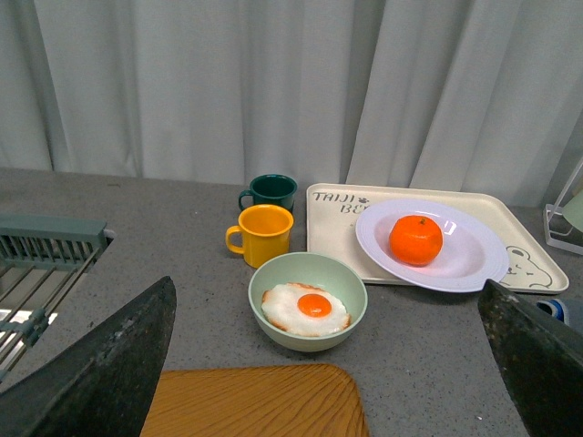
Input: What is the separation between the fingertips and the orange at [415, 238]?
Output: 43.7 centimeters
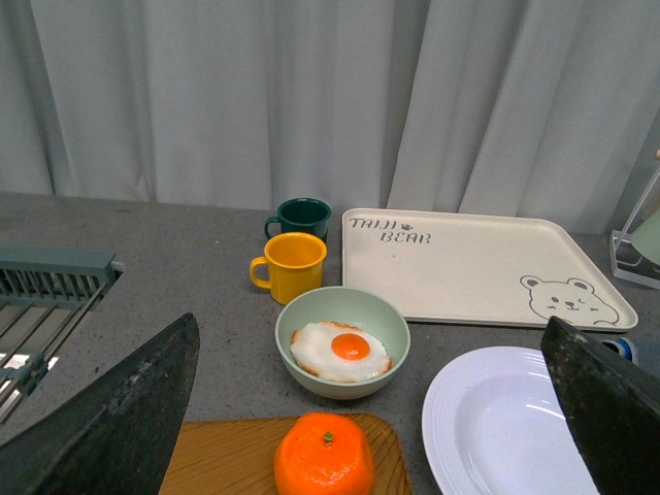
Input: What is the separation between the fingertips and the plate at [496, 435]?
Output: 35.0 centimeters
